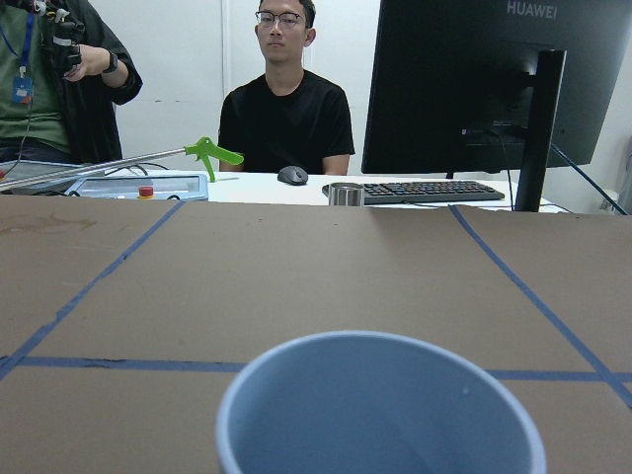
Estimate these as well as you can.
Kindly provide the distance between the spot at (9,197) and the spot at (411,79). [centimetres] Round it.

62

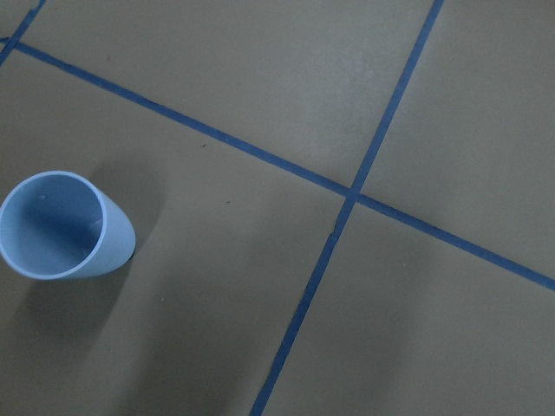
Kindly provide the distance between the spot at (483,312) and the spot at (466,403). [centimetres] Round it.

8

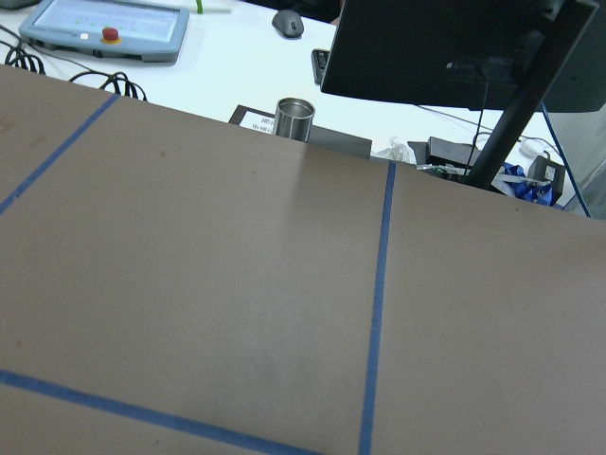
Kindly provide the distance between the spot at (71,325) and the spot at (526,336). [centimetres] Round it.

44

